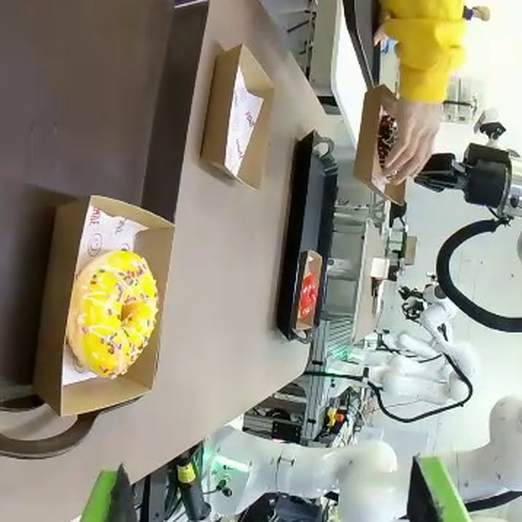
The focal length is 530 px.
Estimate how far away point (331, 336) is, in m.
2.791
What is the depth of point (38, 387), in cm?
32.4
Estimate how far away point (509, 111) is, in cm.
428.5
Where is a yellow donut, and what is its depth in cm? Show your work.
Position in the image: (114, 314)
Opposite edges: (103, 377), (123, 250)
Size in pixels = √((123 - 103)² + (377 - 250)²) = 129 px
Actual size ≈ 9.3 cm
Distance from the camera = focal length · actual size / size in pixels = 530 · 9.3 / 129 = 38.2 cm
